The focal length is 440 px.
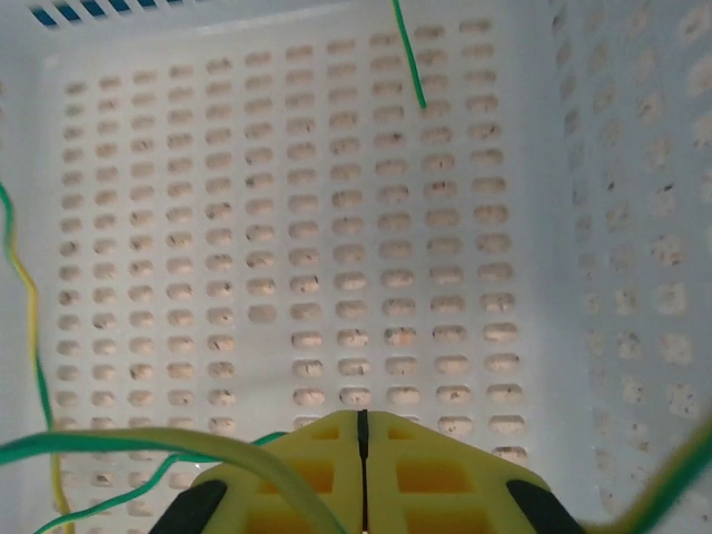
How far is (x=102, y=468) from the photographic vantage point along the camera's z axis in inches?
6.07

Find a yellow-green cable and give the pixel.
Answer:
[134, 439]

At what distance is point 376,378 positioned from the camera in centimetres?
14.2

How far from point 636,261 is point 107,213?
0.174 m

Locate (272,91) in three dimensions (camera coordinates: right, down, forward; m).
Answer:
(-0.031, -0.066, 0.158)

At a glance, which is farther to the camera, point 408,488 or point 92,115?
point 92,115

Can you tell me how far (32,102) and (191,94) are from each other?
0.066 meters

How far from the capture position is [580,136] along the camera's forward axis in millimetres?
120

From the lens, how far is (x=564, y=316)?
5.05 inches

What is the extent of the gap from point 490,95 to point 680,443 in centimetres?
11.1

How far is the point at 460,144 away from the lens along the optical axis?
14.4 cm

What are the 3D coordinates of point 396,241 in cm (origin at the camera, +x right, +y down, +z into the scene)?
(1.3, -1.0, 14.5)

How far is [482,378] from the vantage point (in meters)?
0.136

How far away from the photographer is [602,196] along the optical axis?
11.1 cm

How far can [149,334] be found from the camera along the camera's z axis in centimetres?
15.7

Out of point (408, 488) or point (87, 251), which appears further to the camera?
point (87, 251)

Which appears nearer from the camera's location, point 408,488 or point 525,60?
point 408,488

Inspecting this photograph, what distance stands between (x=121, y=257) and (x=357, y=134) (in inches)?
3.88
